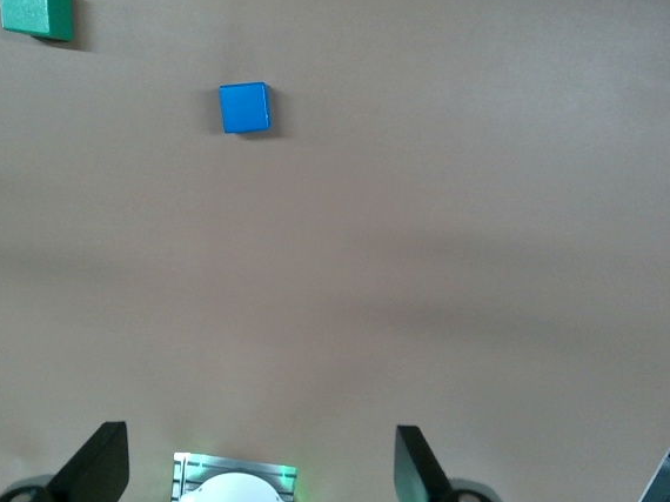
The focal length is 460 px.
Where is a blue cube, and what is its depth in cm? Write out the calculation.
Pixel: (243, 108)
Edges: (220, 110), (270, 105)
Size in pixels = sqrt((270 - 220)**2 + (110 - 105)**2) = 50 px
Real size ~ 5.4 cm
Depth = focal length * real size / size in pixels = 460 * 5.4 / 50 = 49.7 cm
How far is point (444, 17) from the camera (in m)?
0.51
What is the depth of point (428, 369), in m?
0.66
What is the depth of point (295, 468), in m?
0.72
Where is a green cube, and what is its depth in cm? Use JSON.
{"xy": [34, 9], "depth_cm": 45.6}
